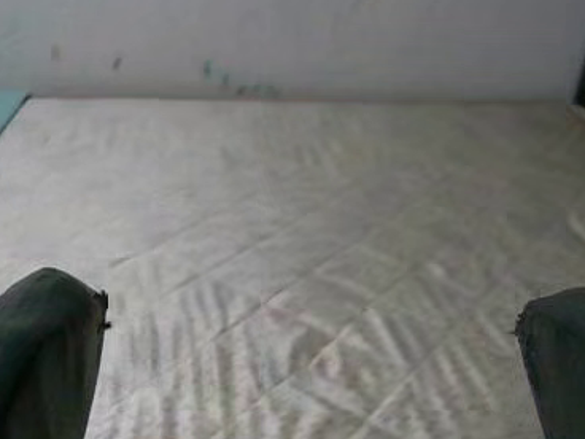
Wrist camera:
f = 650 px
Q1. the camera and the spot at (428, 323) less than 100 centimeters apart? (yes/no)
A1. Yes

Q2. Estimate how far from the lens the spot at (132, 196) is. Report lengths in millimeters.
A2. 936 millimeters

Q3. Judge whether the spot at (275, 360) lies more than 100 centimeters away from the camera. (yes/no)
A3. No

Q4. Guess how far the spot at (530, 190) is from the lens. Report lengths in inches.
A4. 42 inches

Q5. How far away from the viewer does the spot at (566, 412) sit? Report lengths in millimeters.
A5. 90 millimeters

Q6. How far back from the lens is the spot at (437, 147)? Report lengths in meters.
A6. 1.20 meters

